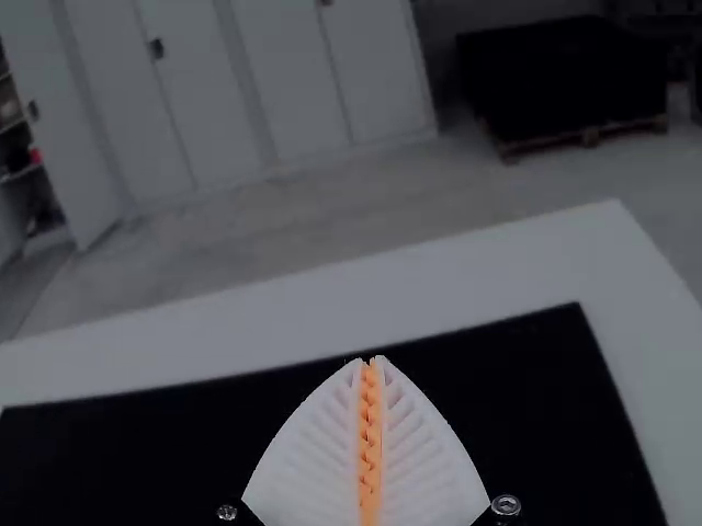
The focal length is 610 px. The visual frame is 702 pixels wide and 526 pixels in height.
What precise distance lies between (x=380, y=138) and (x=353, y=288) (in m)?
2.493

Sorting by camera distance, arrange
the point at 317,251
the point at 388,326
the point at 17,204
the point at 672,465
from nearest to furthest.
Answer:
the point at 672,465, the point at 388,326, the point at 317,251, the point at 17,204

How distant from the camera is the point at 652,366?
0.674 meters

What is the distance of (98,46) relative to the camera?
3.026 m

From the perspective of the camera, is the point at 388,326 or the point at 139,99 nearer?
the point at 388,326

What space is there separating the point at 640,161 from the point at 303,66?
184.9 centimetres

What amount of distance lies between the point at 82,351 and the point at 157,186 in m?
2.663

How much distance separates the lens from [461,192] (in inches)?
110.22

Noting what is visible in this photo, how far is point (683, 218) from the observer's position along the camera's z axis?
84.72 inches

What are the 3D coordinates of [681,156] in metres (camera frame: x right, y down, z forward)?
(1.628, -0.597, 2.594)

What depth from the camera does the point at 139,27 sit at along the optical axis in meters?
2.979

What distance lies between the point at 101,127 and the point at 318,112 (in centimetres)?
135.2

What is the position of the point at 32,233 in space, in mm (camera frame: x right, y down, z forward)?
(-2363, -292, 3778)

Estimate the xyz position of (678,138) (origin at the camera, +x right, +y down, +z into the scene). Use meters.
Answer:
(1.726, -0.735, 2.767)

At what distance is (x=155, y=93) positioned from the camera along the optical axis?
3.202 m

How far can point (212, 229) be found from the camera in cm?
313.6

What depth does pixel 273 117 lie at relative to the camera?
329.2 cm

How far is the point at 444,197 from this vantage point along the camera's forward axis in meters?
2.790

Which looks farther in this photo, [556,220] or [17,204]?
[17,204]

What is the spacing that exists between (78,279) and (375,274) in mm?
2624

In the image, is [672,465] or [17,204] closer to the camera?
[672,465]

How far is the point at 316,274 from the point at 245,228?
206.5 centimetres

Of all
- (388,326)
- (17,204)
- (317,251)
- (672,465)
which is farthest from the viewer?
(17,204)
